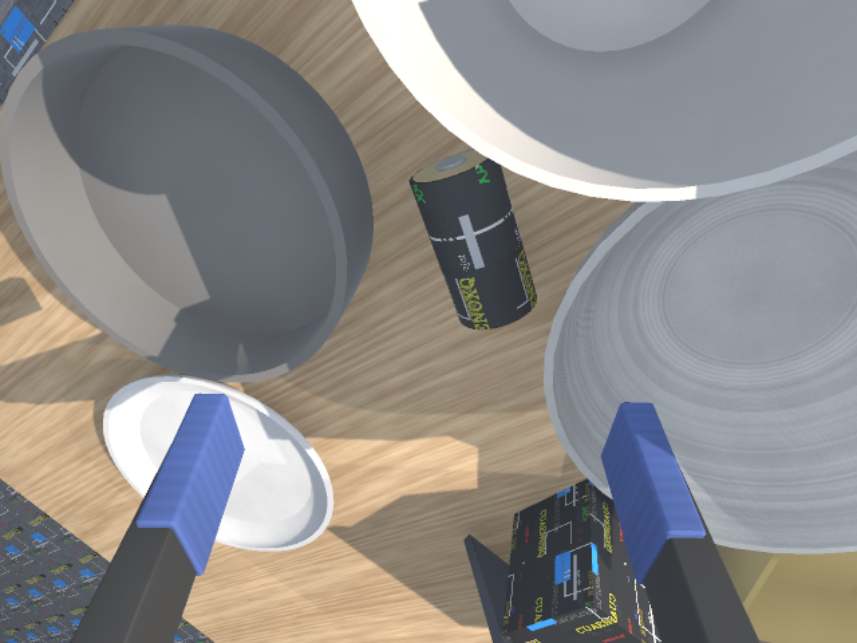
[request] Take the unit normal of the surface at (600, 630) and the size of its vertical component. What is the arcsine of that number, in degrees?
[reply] approx. 90 deg
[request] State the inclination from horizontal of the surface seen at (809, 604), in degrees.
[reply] approx. 90 deg
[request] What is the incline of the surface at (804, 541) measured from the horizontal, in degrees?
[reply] approx. 76 deg
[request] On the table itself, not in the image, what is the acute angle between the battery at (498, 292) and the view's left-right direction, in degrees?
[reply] approx. 70 deg
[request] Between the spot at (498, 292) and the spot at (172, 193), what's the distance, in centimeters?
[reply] approx. 15.2 cm
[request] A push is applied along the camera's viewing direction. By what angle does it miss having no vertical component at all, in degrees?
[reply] approx. 55 deg
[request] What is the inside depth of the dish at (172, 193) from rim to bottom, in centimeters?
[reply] approx. 3.3 cm
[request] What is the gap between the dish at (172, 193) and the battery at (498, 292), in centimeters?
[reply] approx. 2.2 cm
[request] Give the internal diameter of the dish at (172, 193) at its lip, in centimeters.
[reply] approx. 13.5 cm
